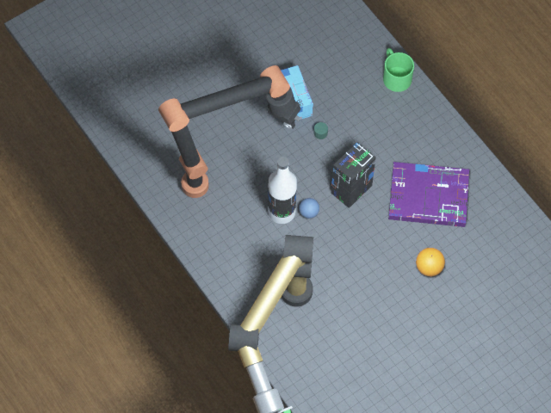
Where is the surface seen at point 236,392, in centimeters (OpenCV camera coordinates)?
(-12.0, 57.0, 507.0)

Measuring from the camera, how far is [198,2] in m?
4.90

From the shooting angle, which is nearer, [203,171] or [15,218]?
[203,171]

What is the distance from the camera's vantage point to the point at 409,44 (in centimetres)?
561.7

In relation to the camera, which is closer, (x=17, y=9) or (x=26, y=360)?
(x=26, y=360)

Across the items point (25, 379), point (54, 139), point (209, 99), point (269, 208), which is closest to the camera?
point (209, 99)

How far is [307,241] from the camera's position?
4247mm

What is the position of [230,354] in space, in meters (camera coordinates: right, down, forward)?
(-0.140, 0.459, 5.124)

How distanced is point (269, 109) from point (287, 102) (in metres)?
0.09

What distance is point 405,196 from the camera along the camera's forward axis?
15.073 feet

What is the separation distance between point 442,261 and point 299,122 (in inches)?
23.60

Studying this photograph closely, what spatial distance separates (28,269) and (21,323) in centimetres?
18.2

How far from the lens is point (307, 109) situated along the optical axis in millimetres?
4692

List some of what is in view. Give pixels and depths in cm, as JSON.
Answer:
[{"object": "mug", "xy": [398, 70], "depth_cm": 479.7}, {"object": "ball", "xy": [309, 207], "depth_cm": 454.7}]

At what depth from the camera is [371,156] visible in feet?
14.70

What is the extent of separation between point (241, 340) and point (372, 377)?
1.307 ft

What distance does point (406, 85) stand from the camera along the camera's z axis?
4754 millimetres

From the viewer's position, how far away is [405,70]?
4797 millimetres
